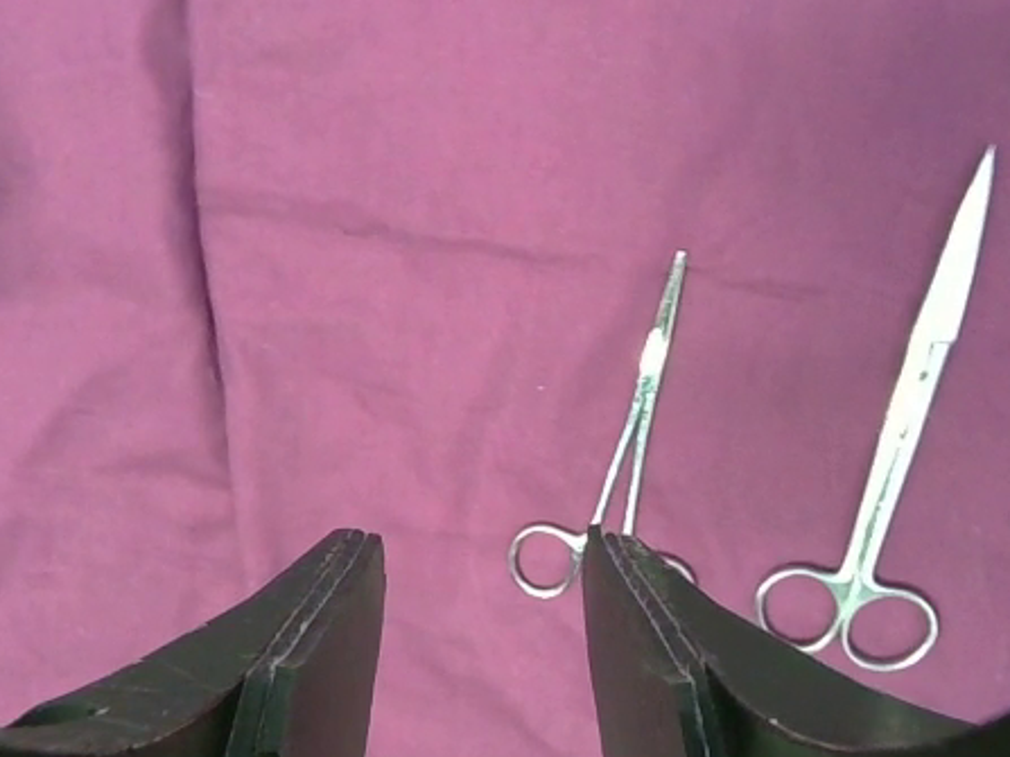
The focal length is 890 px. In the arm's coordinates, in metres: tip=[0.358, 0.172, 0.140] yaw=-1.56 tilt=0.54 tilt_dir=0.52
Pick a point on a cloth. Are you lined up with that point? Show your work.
Cloth: at (335, 175)
Going straight down, the gripper lands at: (596, 324)
Offset right in the picture ≈ -0.081 m
Offset up in the picture ≈ 0.040 m
Picture right, in the arm's axes = (cos(yaw), sin(yaw)) = (cos(-1.56), sin(-1.56)) = (0.011, -1.000)
Picture up, in the arm's axes = (-sin(yaw), cos(yaw)) = (1.000, 0.011)
Move = offset right · picture right + offset up · picture up = -0.081 · (0.011, -1.000) + 0.040 · (1.000, 0.011) = (0.039, 0.081) m
Goal = tip + move = (0.358, 0.172) + (0.039, 0.081) = (0.397, 0.253) m
Distance to move = √(0.039² + 0.081²) = 0.090 m
Lined up (within 0.02 m)? 0.090 ≥ 0.02, so no
